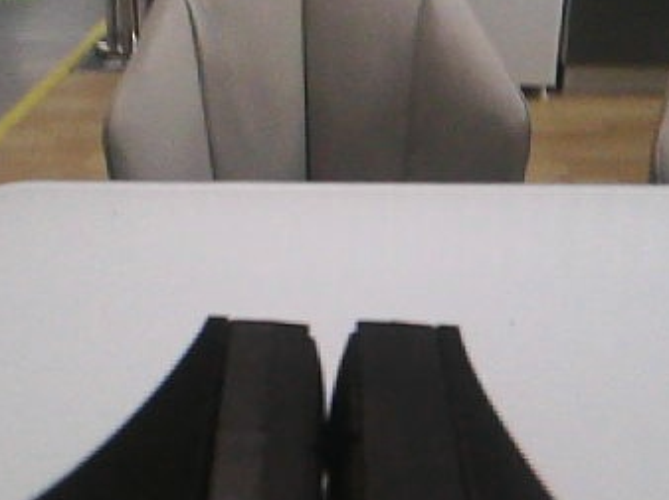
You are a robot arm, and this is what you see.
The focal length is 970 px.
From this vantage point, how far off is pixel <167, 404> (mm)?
96 millimetres
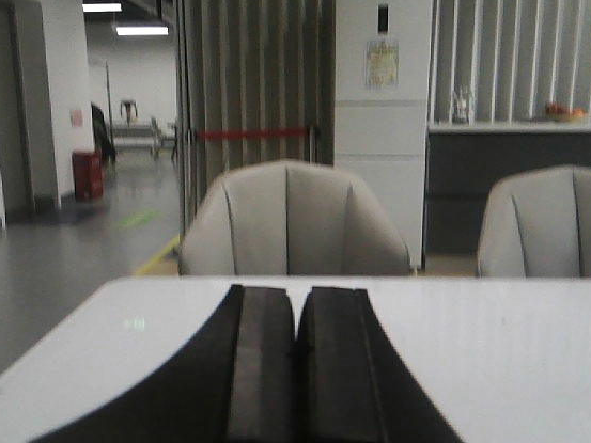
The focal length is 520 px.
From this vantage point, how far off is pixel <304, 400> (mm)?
80 millimetres
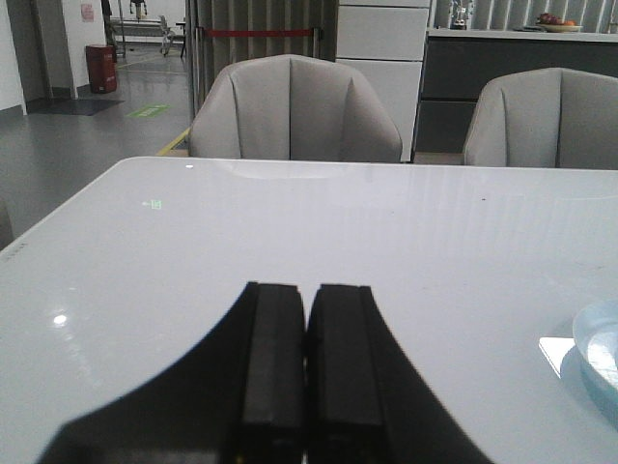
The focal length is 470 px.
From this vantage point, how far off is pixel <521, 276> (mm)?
515 millimetres
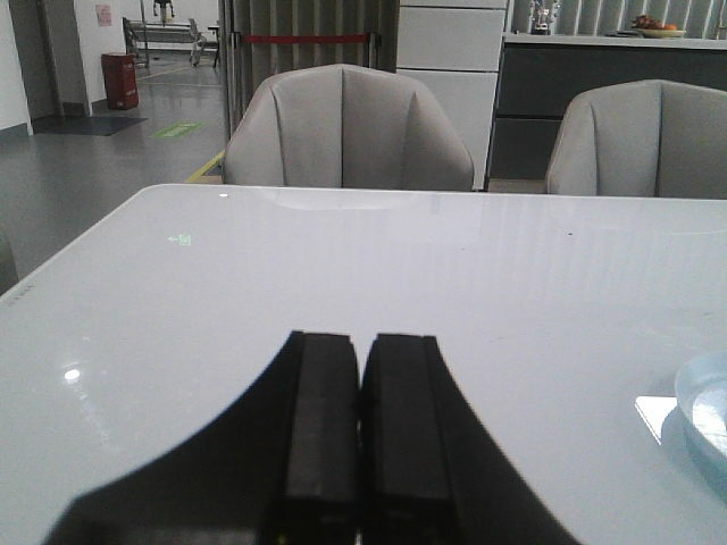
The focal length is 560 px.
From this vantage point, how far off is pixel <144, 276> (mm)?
586 millimetres
